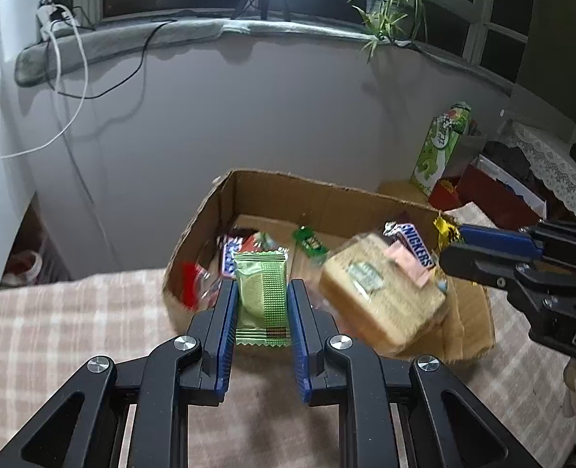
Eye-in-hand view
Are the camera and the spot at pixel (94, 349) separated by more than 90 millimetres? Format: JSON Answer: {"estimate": true}
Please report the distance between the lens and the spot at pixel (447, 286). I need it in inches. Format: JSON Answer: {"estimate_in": 9.5}
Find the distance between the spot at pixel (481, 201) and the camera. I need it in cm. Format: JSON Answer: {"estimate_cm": 68.7}
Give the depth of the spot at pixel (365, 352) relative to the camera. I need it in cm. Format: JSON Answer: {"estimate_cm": 7.6}
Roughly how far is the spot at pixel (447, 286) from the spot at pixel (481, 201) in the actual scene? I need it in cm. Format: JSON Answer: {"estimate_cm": 61.6}
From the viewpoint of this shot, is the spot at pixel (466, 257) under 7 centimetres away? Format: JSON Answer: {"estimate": false}
